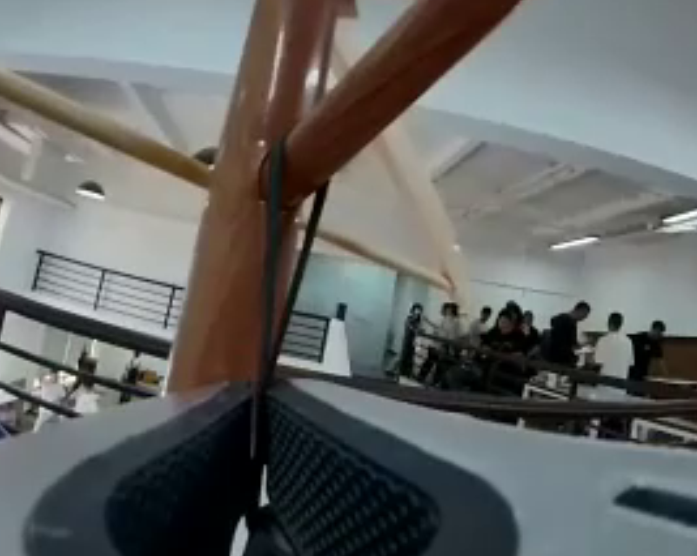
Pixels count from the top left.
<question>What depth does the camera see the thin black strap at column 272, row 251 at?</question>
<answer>approx. 0.12 m</answer>
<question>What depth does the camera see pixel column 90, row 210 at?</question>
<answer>approx. 5.64 m</answer>
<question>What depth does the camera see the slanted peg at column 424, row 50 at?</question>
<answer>approx. 0.08 m</answer>
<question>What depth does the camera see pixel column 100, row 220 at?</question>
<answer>approx. 5.73 m</answer>
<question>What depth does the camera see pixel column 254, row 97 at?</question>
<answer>approx. 0.12 m</answer>
